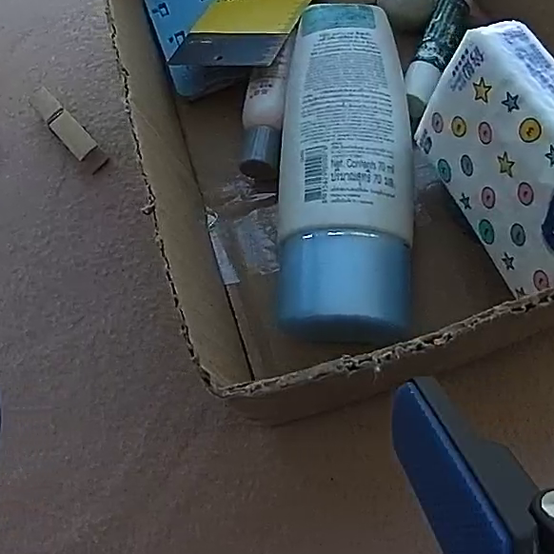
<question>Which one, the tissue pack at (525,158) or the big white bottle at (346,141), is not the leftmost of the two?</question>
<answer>the tissue pack</answer>
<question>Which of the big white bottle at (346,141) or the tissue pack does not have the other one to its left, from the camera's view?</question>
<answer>the big white bottle</answer>
